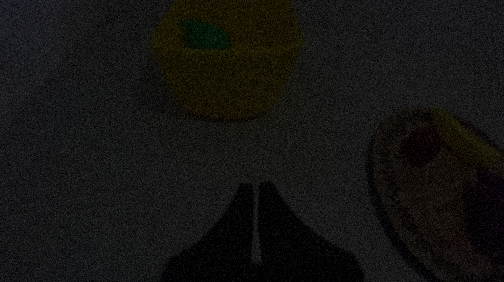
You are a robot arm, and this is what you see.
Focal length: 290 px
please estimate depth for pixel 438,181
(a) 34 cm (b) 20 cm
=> (a) 34 cm
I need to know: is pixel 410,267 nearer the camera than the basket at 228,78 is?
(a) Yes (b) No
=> (a) Yes
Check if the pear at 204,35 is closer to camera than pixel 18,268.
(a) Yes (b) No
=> (b) No
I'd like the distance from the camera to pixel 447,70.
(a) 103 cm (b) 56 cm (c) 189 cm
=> (b) 56 cm
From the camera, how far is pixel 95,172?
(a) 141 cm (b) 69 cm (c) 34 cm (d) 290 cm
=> (c) 34 cm
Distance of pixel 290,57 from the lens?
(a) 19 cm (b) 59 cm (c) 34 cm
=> (c) 34 cm
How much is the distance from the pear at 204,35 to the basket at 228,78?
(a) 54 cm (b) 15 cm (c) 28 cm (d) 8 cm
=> (b) 15 cm
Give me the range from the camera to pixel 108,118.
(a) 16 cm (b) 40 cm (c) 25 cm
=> (b) 40 cm
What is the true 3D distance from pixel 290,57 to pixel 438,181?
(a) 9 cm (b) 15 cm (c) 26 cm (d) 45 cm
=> (c) 26 cm
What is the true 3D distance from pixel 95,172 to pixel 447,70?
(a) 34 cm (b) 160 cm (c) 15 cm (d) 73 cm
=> (d) 73 cm
